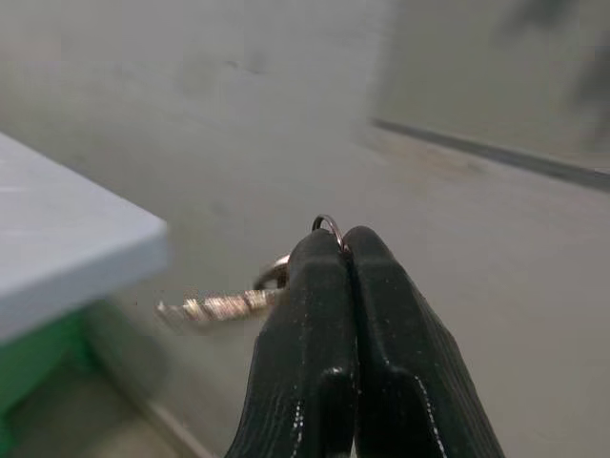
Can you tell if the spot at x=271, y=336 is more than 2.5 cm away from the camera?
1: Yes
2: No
1
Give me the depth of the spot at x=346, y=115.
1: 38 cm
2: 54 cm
1
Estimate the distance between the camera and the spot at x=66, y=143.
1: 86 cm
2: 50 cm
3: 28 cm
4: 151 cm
1
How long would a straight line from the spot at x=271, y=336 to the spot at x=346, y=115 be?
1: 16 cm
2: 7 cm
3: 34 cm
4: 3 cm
3
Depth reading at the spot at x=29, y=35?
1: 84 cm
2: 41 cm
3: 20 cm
1
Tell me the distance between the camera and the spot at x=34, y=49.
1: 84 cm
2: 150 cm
1
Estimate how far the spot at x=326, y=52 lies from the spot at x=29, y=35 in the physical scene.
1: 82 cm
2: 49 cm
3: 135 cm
1
